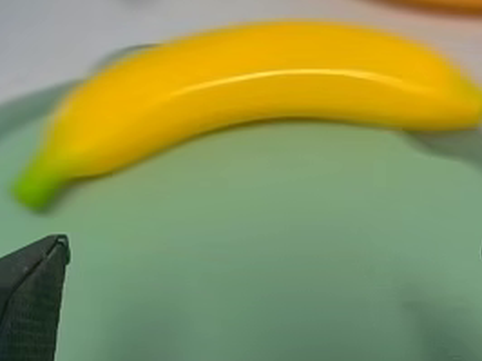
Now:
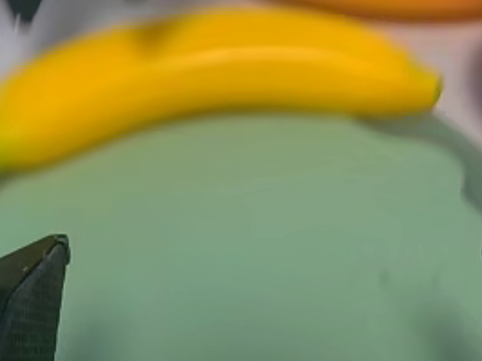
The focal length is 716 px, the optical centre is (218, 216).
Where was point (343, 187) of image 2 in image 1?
[380, 207]
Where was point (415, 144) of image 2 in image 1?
[457, 162]
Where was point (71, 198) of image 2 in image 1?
[130, 206]
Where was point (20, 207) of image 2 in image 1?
[86, 214]
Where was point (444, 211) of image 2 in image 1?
[472, 239]
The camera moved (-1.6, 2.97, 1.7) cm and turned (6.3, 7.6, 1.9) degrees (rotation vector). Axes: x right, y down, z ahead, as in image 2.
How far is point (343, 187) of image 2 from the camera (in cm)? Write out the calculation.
Same point in image 1: (380, 207)
Lens distortion: small
Without the rotation = (380, 207) rotated by (-6.3, -7.6, -1.9) degrees = (284, 282)
Shift in y = 282 − 187 = 95 px
Pixels from centre = 282 − 216 = 66 px
Depth = (focal length × move down − pixels from centre × move ahead) ÷ shift = (716 × 2.97 − 66 × 1.7) ÷ 95 = (2126.52 − 112.2) ÷ 95 = 2014.32 ÷ 95 = 21.2 cm
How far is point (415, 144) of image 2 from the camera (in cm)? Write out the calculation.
Same point in image 1: (457, 162)
Lens distortion: small
Without the rotation = (457, 162) rotated by (-6.3, -7.6, -1.9) degrees = (354, 235)
Shift in y = 235 − 144 = 91 px
Pixels from centre = 235 − 216 = 19 px
Depth = (focal length × move down − pixels from centre × move ahead) ÷ shift = (716 × 2.97 − 19 × 1.7) ÷ 91 = (2126.52 − 32.3) ÷ 91 = 2094.22 ÷ 91 = 23.0 cm
